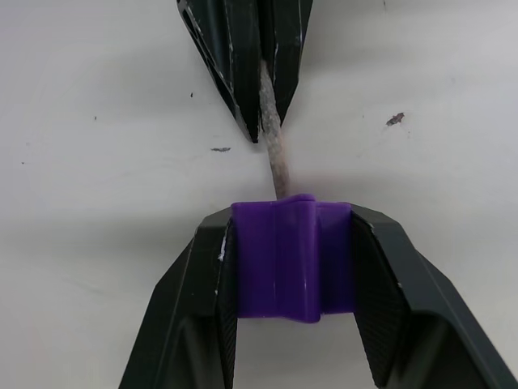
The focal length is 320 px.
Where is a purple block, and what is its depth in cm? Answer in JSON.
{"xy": [294, 241], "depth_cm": 7.6}
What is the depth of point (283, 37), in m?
0.082
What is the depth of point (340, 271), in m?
0.080
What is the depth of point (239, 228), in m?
0.083
